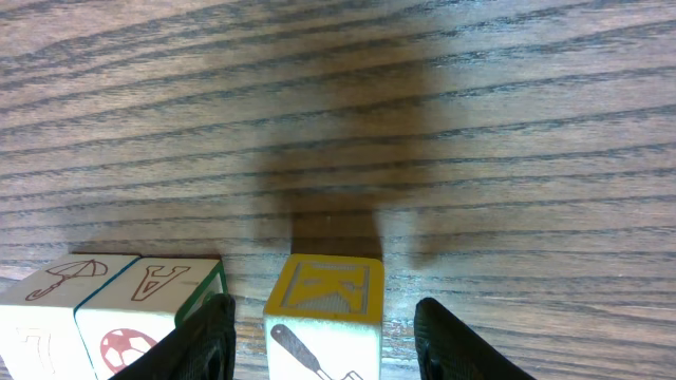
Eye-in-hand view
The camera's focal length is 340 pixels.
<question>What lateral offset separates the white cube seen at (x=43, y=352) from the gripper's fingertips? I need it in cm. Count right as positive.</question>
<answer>-8.6</answer>
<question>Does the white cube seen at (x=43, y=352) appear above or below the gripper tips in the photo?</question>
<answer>below</answer>
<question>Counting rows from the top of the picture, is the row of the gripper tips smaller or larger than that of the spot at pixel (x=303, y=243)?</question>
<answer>larger</answer>
